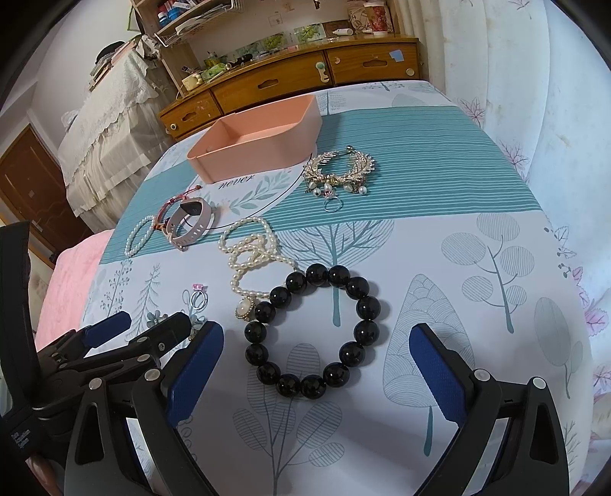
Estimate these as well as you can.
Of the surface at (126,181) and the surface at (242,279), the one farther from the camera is the surface at (126,181).
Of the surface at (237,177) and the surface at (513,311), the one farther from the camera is the surface at (237,177).
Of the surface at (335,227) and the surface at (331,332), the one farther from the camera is the surface at (335,227).
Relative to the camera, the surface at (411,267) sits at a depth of 146 mm.
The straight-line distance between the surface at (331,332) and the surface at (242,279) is 83 mm.
